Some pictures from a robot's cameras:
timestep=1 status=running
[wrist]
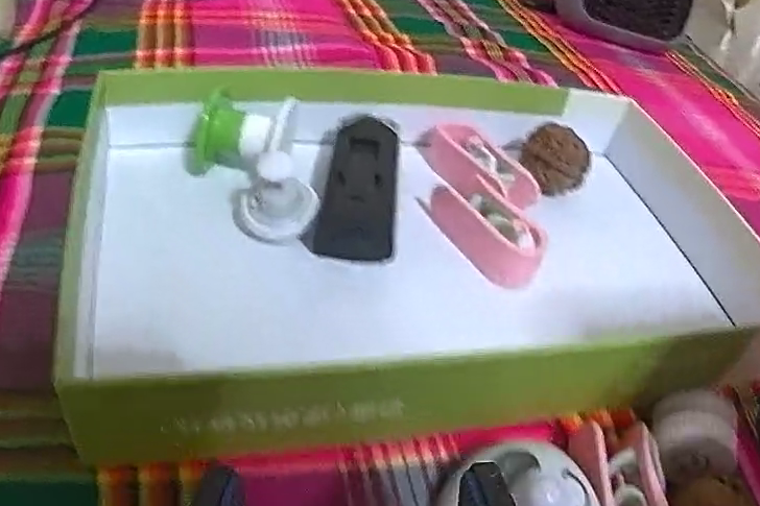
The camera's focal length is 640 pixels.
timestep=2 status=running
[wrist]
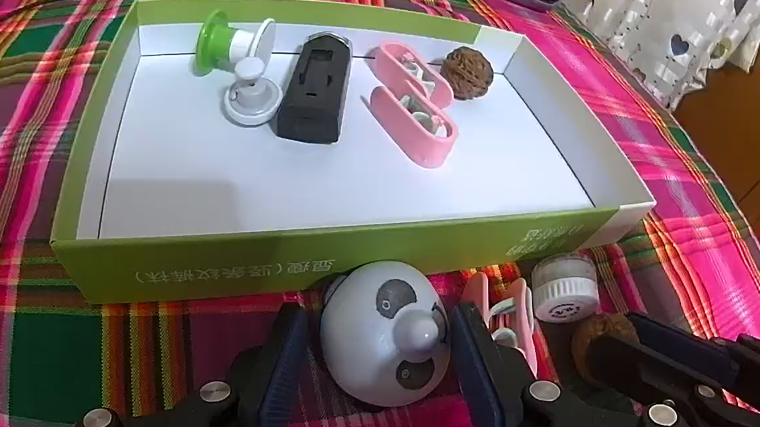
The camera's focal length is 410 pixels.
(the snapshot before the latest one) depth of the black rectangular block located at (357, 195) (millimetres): 207
